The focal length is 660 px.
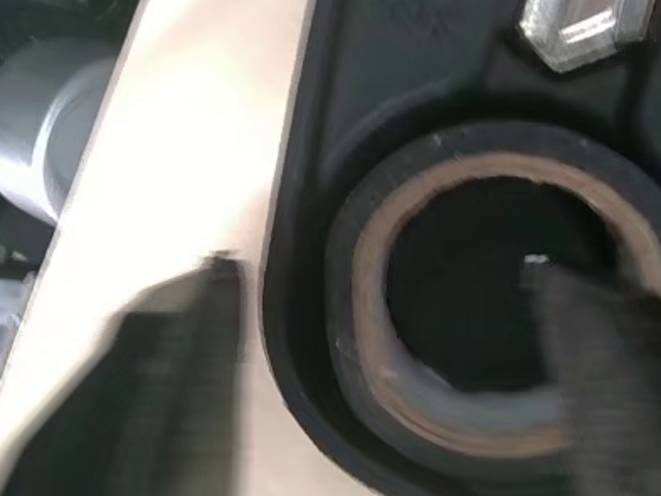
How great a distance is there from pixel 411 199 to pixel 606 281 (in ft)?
0.10

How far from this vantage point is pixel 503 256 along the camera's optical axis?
3.96 inches

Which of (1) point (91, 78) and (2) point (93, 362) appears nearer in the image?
(2) point (93, 362)

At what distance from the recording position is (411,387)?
10.2cm

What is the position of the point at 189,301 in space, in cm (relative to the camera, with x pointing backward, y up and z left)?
(-9.1, -0.7, 1.9)

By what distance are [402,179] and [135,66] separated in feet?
0.25

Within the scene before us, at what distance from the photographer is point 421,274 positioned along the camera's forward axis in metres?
0.10

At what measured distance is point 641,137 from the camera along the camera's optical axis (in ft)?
0.30

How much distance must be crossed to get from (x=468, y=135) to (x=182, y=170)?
69 mm

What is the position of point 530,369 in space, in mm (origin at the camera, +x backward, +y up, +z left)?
(-101, -18, -30)

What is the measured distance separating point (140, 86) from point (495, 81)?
80mm

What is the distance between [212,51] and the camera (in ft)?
0.45

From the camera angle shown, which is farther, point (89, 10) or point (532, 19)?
point (89, 10)

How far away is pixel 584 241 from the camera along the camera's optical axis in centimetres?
9.7

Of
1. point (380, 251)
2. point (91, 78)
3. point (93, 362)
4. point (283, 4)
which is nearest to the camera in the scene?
point (93, 362)

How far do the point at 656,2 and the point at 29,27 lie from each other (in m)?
0.22

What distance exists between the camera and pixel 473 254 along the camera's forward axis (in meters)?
0.10

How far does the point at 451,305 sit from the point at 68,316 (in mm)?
94

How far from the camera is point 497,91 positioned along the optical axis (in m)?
0.10

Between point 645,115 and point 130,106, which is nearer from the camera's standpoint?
point 645,115

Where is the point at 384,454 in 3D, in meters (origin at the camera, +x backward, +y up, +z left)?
(-0.100, -0.031, -0.008)

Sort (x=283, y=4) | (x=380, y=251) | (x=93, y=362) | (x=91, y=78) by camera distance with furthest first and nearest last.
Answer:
(x=91, y=78) > (x=283, y=4) > (x=380, y=251) > (x=93, y=362)

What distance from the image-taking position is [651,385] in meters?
0.07
